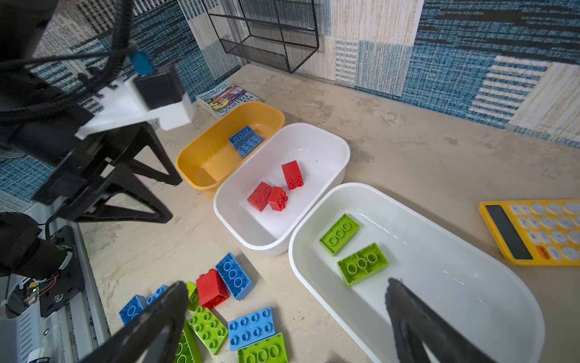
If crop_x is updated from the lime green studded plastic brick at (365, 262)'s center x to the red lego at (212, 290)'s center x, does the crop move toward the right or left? left
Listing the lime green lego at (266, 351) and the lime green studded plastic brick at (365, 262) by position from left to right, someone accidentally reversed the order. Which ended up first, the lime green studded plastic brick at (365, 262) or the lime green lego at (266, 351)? the lime green studded plastic brick
